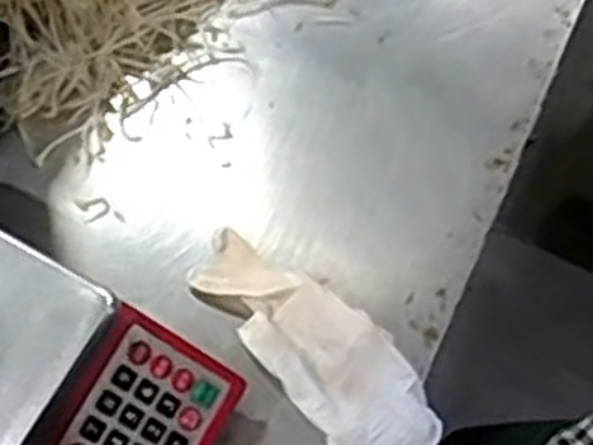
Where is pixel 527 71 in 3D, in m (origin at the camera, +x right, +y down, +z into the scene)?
(0.191, -0.124, 0.828)

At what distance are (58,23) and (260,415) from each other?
1.125ft

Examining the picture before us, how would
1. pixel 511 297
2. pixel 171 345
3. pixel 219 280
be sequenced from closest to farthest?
pixel 171 345, pixel 219 280, pixel 511 297

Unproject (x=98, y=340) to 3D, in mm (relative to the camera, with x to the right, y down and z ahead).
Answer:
(-124, 73, 645)

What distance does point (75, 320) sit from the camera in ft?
2.093

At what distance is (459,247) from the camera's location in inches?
30.41

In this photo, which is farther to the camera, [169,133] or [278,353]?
[169,133]

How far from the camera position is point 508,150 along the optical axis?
0.796m

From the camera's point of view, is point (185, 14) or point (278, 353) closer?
point (278, 353)

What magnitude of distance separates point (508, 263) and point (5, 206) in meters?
1.038

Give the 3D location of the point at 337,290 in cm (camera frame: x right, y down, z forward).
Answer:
(3.1, 5.0, 75.6)

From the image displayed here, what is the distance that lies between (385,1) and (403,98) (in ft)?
0.317

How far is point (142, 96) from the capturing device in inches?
32.39

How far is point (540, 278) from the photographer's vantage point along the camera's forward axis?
166.7cm

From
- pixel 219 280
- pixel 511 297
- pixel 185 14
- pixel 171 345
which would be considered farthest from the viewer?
pixel 511 297

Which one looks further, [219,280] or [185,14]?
[185,14]

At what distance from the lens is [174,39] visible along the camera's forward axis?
2.739 feet

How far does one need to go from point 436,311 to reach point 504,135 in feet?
0.520

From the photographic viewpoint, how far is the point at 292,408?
71.1cm

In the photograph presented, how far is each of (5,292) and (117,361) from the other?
0.273ft

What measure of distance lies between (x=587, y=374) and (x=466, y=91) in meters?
0.902

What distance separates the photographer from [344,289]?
29.86 inches

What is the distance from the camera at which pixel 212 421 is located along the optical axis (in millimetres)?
682
